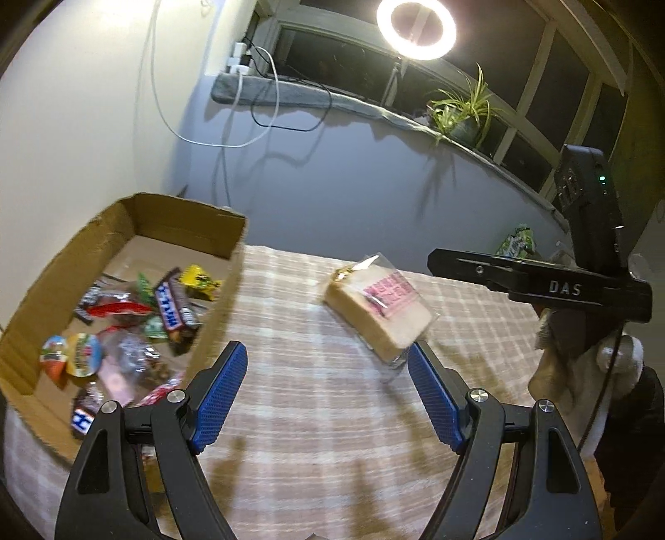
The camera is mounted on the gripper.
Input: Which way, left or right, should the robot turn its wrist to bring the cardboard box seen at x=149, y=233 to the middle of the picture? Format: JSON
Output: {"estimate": "left"}
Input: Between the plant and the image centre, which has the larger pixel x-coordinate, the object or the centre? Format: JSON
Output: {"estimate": "the object"}
